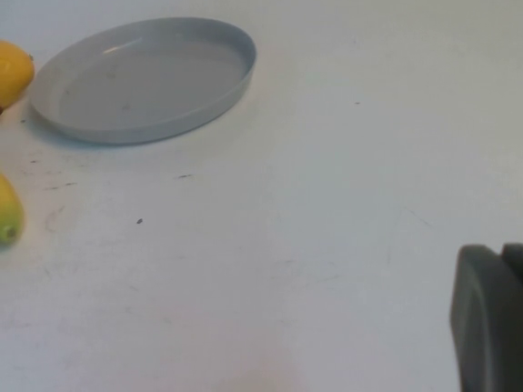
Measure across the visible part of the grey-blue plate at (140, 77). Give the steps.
Physical size ≈ 17.7 cm
Edges: (28, 101), (254, 63)
Size in the image = √((254 − 28)² + (101 − 63)²) = 229 px
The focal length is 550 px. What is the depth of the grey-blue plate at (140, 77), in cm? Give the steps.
Distance = focal length × physical size ÷ size in the image = 550 × 17.7 ÷ 229 = 42.5 cm
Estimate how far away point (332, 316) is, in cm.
27.6
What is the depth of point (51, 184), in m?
0.36
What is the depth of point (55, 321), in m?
0.28
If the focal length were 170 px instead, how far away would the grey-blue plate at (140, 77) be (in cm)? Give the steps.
Distance = focal length × physical size ÷ size in the image = 170 × 17.7 ÷ 229 = 13.1 cm
